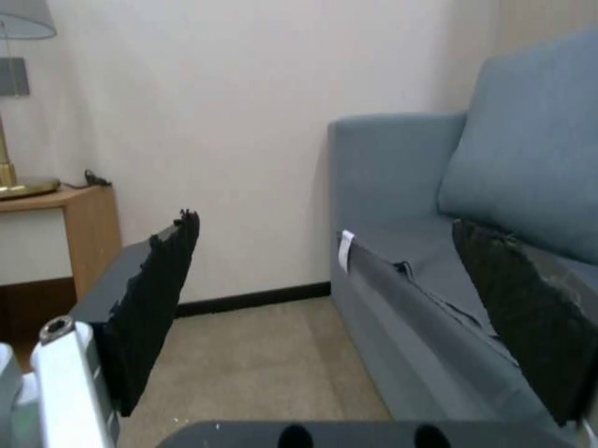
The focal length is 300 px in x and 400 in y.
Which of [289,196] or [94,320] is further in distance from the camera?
[289,196]

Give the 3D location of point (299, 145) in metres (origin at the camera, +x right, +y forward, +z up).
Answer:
(0.002, 1.234, 0.239)

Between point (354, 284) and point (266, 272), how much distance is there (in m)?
0.486

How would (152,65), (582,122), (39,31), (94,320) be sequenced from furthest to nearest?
1. (152,65)
2. (39,31)
3. (582,122)
4. (94,320)

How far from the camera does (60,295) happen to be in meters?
1.077

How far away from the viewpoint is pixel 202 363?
97.4 centimetres

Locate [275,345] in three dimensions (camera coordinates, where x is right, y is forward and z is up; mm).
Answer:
(-85, 1048, -317)

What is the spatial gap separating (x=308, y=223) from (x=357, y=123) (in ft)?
1.197

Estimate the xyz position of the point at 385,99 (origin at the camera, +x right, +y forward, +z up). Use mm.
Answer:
(360, 1270, 392)

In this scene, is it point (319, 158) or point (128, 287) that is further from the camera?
point (319, 158)

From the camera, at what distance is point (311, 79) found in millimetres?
1208

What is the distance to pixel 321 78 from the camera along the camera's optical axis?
1213 mm

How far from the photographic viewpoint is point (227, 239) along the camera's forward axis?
122.8 centimetres

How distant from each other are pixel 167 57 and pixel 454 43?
116.7 centimetres

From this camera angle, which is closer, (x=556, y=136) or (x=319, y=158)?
(x=556, y=136)

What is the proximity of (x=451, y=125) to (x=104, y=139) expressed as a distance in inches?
51.13

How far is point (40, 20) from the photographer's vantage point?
82.6 centimetres

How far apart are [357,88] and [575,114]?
2.312 feet

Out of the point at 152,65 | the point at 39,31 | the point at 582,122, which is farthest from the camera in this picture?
the point at 152,65

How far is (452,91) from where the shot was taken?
1.319 m

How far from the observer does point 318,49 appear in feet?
3.923

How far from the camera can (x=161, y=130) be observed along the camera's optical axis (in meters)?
1.134

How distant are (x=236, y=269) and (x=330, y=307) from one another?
405 millimetres
